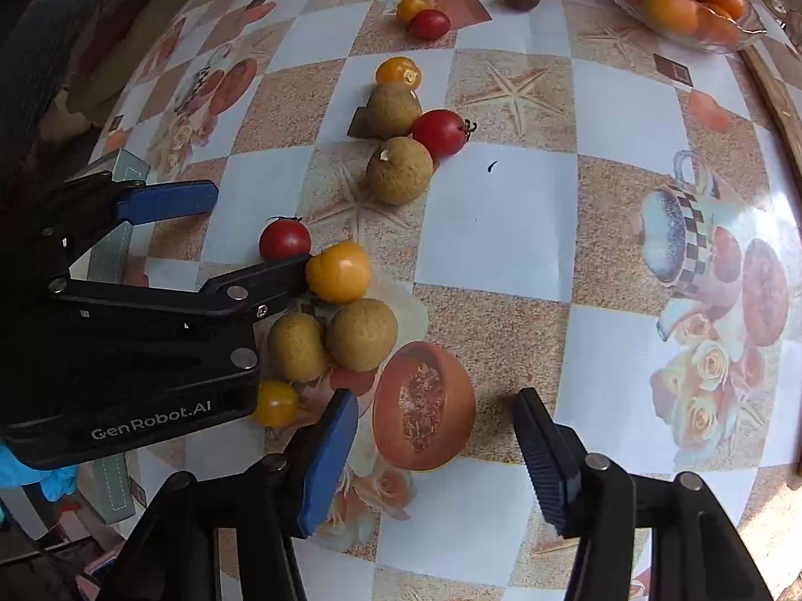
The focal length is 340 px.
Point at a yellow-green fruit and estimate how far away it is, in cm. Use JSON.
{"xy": [360, 335], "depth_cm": 11.6}
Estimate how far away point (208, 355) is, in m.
0.076
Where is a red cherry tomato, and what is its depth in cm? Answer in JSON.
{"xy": [284, 238], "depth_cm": 12.9}
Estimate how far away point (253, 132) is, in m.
0.161
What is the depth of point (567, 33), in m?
0.135
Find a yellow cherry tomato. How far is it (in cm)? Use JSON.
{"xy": [397, 69], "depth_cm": 12.9}
